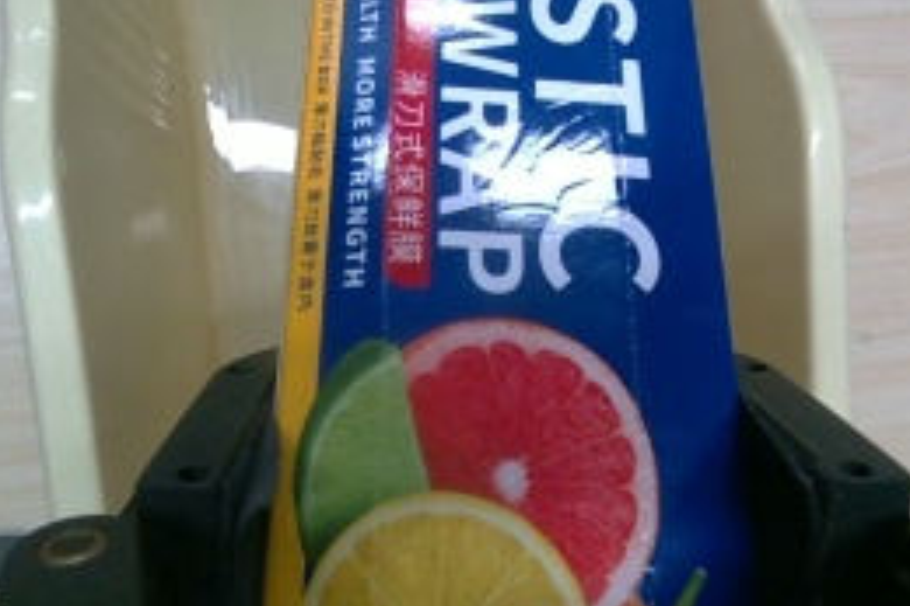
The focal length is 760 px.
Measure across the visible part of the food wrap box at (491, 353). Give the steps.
True size ≈ 5.2 cm
Endpoints: (285, 353), (729, 353)
Size in pixels = 729 - 285 = 444 px
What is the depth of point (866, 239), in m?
0.34
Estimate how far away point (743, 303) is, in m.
0.18
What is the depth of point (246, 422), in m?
0.08
